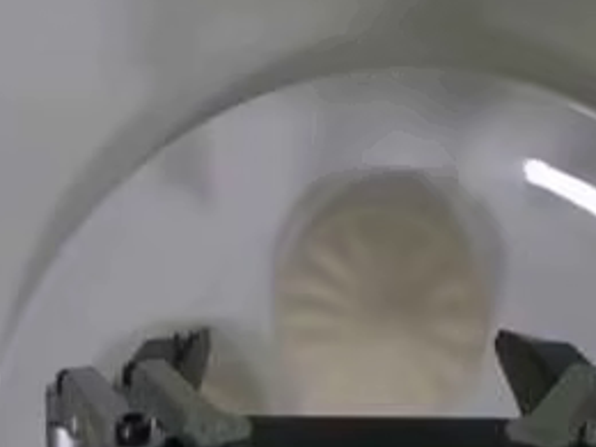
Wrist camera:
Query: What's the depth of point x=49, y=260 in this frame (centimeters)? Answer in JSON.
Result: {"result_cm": 29.8}
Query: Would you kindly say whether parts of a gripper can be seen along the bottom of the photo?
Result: Yes, dark grey and black gripper parts can be seen along the bottom.
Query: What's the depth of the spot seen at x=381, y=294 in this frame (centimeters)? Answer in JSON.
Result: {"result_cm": 25.8}
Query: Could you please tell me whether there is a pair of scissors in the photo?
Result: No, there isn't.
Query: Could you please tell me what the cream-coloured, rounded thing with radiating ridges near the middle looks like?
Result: It looks like a pleated bun or a similar piece of dough, though the photo is too blurry to be certain.
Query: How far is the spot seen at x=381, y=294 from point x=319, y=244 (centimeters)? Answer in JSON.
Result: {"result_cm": 2.9}
